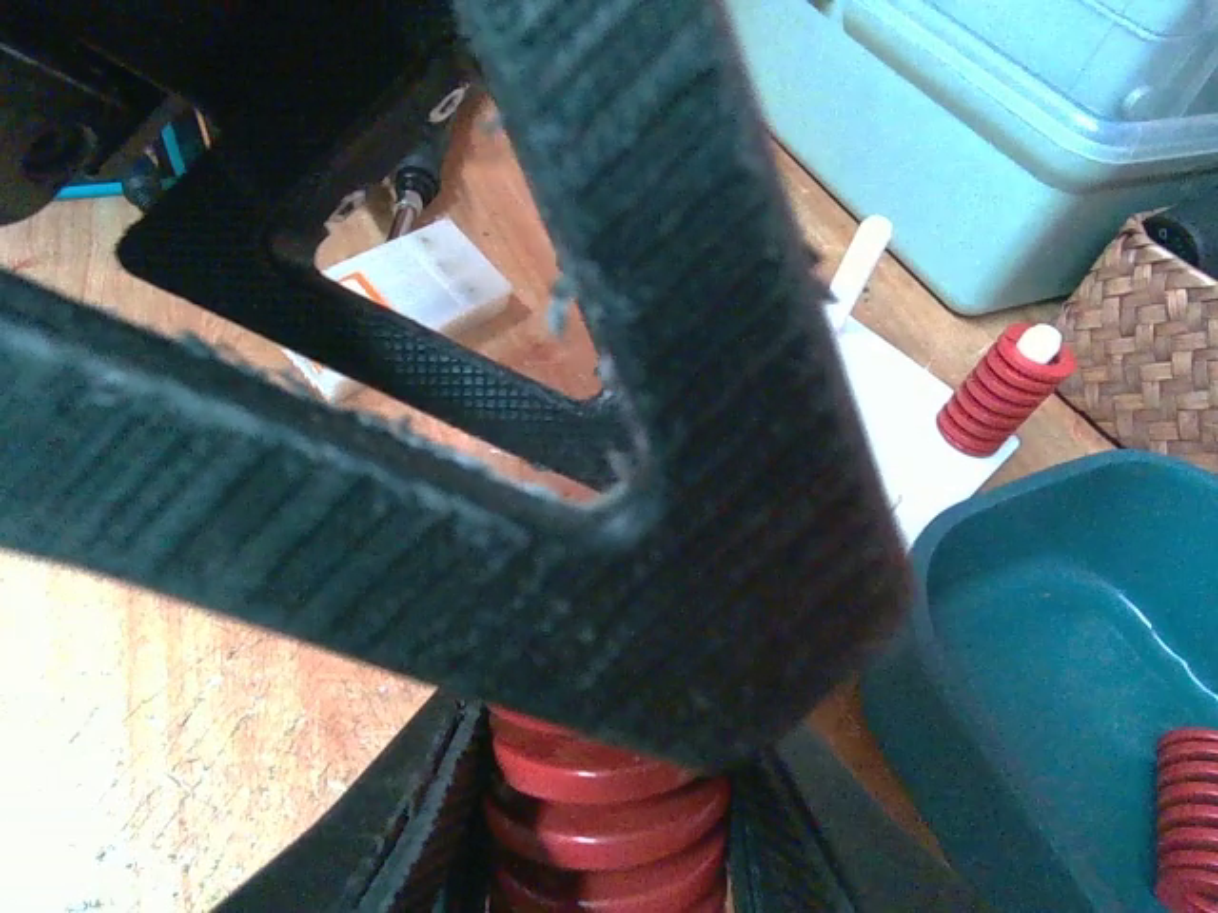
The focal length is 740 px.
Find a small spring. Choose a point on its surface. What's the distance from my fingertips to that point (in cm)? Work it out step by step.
Where the fingertips would meet: at (609, 707), depth ≈ 9.6 cm
Small spring: at (1009, 385), depth ≈ 29.1 cm
Ahead = object depth - fingertip depth = 29.1 - 9.6 = 19.5 cm
Right of the fingertips ≈ 16.0 cm
Down from the fingertips ≈ -6.0 cm
Total distance = √(ahead² + right² + down²) = √(19.5² + 16.0² + (-6.0)²) = 25.9 cm
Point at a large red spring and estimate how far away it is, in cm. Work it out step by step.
Location: (602, 828)
Edges: (486, 811), (726, 811)
Apparent size = 726 - 486 = 240 px
Physical size ≈ 2.5 cm
Depth = focal length · physical size / apparent size = 740 · 2.5 / 240 = 7.7 cm
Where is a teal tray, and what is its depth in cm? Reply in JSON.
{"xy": [1055, 645], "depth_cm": 27.9}
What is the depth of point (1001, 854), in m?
0.19
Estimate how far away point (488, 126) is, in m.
0.45
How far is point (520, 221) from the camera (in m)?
0.40
